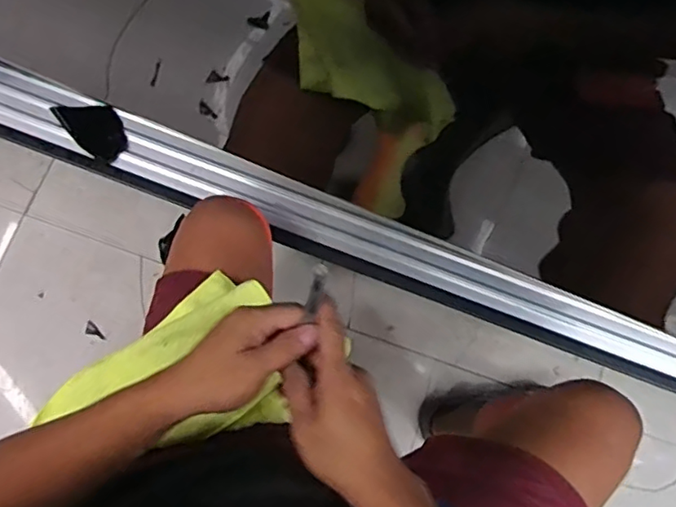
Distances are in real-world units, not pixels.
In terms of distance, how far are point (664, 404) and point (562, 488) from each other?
67.9 centimetres

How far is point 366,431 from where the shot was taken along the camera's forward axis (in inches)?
16.44

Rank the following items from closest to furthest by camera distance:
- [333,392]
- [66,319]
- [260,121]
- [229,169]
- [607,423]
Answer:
[333,392], [607,423], [260,121], [229,169], [66,319]

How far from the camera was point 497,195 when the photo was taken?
121.4 cm

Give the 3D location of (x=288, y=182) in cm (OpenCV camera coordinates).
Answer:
(-7.7, -10.9, 89.1)

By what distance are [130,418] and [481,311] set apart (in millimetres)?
564

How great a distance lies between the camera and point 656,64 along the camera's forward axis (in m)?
0.641

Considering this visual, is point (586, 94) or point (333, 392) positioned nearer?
point (333, 392)

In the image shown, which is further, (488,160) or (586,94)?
(488,160)

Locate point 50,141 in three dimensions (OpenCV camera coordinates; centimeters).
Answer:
(-42.8, -16.7, 84.4)

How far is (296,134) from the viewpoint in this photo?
0.733 metres

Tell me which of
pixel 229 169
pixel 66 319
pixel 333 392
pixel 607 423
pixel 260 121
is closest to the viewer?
pixel 333 392

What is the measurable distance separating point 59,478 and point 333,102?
0.511 metres

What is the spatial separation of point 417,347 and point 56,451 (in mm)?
827

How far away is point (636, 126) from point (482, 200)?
0.578 meters

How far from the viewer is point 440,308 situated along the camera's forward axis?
1.177m

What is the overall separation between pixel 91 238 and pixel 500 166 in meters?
0.856

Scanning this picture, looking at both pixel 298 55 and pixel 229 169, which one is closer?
pixel 298 55

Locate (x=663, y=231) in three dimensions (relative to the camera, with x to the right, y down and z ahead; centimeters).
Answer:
(37.6, -2.6, 68.9)

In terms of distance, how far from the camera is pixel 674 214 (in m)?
0.691

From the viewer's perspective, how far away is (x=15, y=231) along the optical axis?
117.2cm

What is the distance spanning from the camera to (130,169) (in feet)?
2.848

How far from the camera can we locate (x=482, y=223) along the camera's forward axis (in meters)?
1.235
